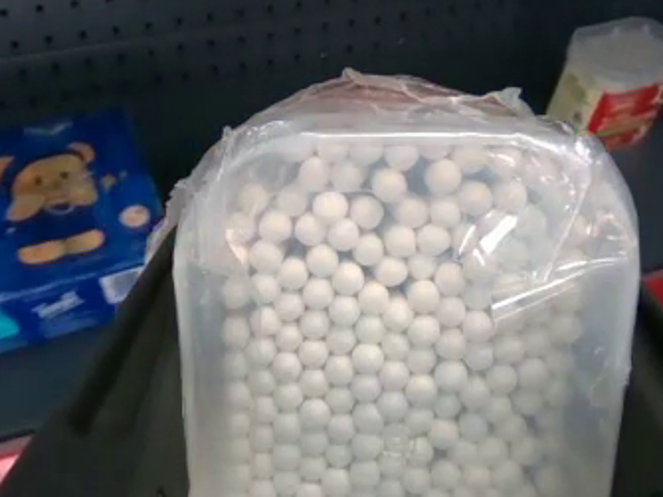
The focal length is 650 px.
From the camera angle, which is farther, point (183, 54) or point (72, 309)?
point (183, 54)

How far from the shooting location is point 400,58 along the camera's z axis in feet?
2.034

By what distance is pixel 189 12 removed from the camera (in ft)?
1.742

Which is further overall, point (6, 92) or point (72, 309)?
point (6, 92)

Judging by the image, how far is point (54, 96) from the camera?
54.6 cm

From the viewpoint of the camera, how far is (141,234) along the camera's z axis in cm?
38.1

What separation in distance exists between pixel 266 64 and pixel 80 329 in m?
0.299

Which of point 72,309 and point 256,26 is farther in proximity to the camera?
point 256,26

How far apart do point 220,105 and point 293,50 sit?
0.292 feet

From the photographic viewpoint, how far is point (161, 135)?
524mm

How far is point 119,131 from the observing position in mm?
439

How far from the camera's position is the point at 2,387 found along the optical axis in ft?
1.216

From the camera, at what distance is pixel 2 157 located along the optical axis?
41.8 centimetres

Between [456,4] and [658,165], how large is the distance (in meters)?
0.229

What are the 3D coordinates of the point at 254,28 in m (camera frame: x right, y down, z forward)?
(-0.066, -0.186, 0.559)

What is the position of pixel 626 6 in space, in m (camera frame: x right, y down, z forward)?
(0.302, -0.247, 0.672)

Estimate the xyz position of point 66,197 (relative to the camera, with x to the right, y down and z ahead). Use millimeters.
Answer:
(-161, -31, 396)

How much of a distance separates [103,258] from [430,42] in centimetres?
39.3

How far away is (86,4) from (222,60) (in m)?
0.117

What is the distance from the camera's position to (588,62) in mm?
492

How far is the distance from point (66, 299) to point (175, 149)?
0.599 feet
